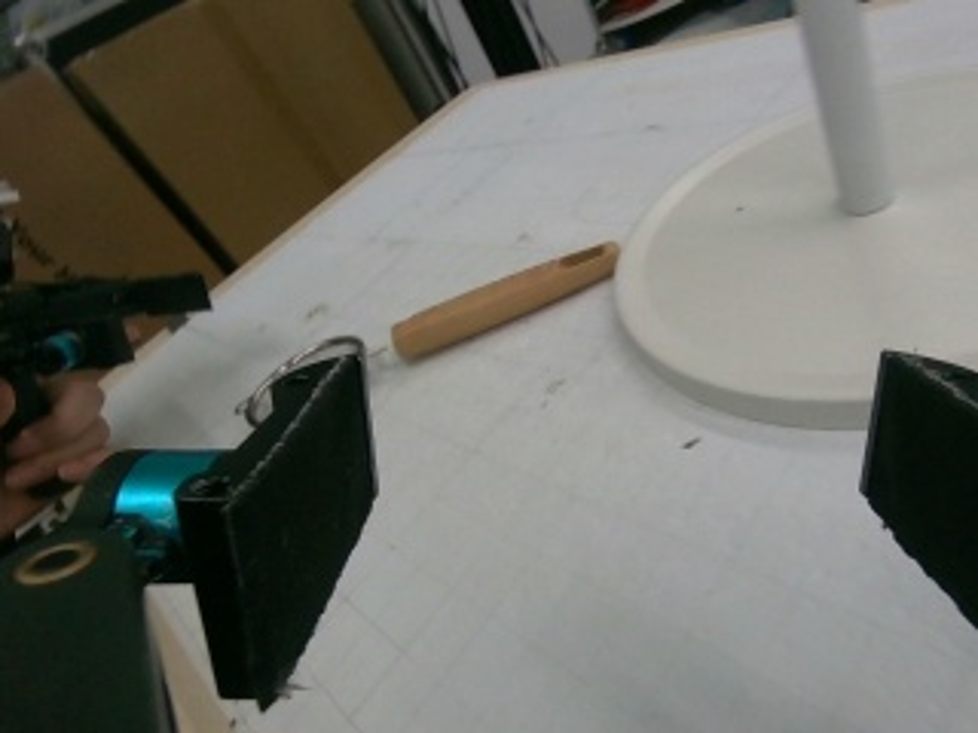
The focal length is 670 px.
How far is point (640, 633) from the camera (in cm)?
17.8
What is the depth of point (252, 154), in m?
1.809
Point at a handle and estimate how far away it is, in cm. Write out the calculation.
Position in the image: (508, 297)
Edges: (396, 344), (620, 252)
Apparent size = √((620 − 396)² + (344 − 252)²) = 242 px
Physical size ≈ 11.7 cm
Distance = focal length × physical size ÷ apparent size = 670 × 11.7 ÷ 242 = 32.4 cm
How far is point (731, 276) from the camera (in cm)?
25.5
